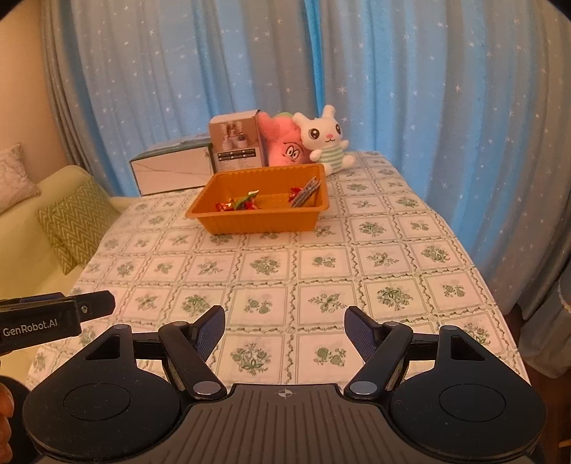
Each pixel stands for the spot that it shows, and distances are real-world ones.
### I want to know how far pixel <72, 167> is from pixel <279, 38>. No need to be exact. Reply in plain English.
136 cm

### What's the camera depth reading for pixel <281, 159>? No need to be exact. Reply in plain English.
70 cm.

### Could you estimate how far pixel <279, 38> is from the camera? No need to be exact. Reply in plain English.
Its depth is about 67 cm.

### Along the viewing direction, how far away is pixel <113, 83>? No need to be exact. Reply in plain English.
The depth is 96 cm.

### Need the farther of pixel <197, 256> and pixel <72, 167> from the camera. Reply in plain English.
My answer is pixel <72, 167>.

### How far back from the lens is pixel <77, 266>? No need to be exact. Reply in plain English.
It's about 108 cm away.

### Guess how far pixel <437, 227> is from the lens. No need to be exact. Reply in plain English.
That's 49 cm.

